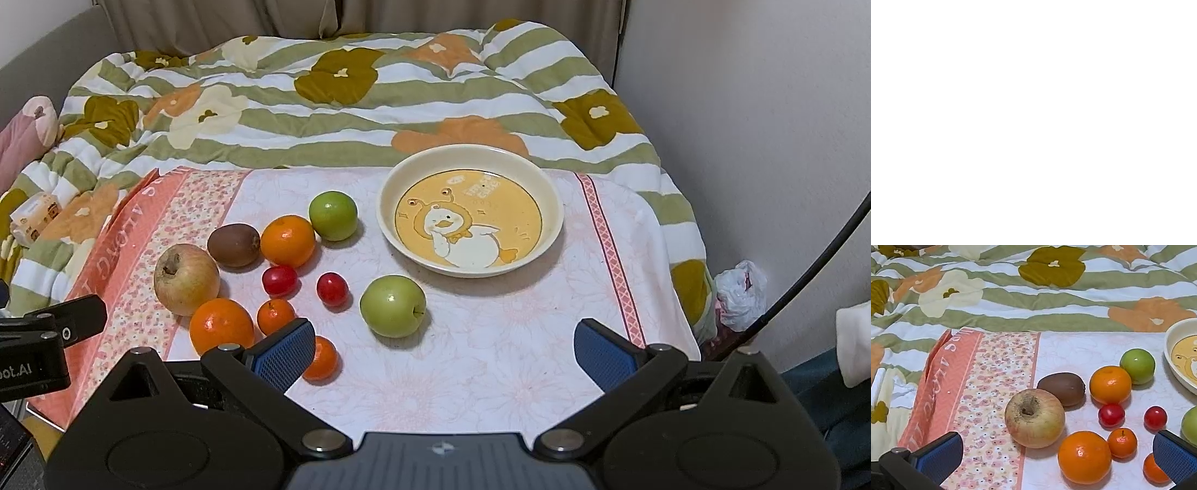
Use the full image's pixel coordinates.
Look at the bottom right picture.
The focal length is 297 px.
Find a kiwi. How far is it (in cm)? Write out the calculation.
Location: (1062, 389)
Endpoints: (1048, 375), (1084, 401)
Apparent size = √((1084 - 1048)² + (401 - 375)²) = 44 px
Actual size ≈ 6.1 cm
Distance = focal length · actual size / apparent size = 297 · 6.1 / 44 = 41.2 cm
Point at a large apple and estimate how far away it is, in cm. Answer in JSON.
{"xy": [1035, 418], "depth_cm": 33.0}
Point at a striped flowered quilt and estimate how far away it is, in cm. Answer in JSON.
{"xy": [1022, 281], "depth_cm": 104.1}
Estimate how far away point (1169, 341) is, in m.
0.463
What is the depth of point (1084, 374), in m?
0.454
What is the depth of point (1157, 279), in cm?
94.9
